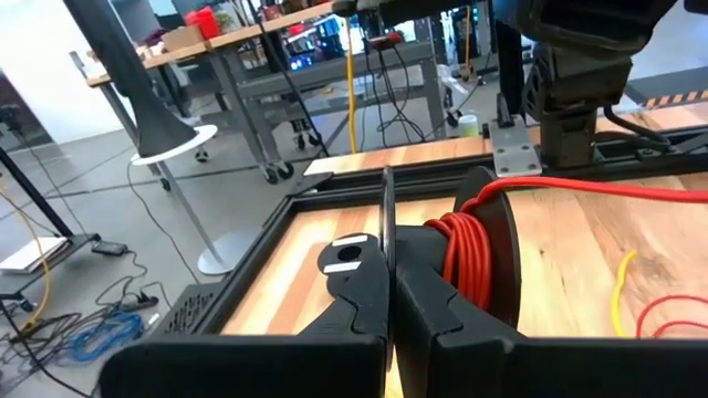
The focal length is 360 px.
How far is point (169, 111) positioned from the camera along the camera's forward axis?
61.71 inches

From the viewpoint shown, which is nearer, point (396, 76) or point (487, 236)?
point (487, 236)

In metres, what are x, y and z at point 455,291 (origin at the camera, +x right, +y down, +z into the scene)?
(0.020, 0.018, 0.074)

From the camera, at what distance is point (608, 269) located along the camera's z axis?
0.30 meters

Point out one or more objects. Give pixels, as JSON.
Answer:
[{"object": "red strand", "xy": [620, 190]}]

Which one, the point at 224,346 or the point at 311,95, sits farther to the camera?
the point at 311,95

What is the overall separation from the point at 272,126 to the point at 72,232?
1.65 m

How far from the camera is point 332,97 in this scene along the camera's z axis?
2404 mm

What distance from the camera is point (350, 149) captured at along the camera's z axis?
2677mm

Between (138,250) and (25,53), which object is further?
(25,53)

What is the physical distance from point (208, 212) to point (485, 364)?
2.60 m

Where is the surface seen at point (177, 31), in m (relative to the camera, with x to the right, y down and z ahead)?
(-1.096, -1.046, 2.169)

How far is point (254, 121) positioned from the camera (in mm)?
2389

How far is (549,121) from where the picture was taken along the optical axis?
393 millimetres

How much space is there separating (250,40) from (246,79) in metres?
0.24

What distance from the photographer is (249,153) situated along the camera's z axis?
3258mm

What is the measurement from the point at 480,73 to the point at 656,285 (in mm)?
3191

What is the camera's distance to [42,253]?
206.3cm
